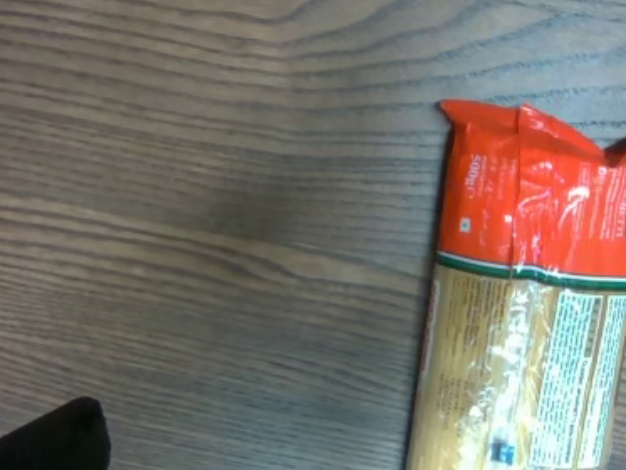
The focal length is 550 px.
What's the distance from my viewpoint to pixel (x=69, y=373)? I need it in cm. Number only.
27.6
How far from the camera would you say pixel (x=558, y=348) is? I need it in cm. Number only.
20.1
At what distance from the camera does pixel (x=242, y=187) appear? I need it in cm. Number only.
25.1
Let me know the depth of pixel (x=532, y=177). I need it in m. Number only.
0.198
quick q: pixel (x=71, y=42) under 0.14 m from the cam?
no
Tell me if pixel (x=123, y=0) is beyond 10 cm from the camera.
yes
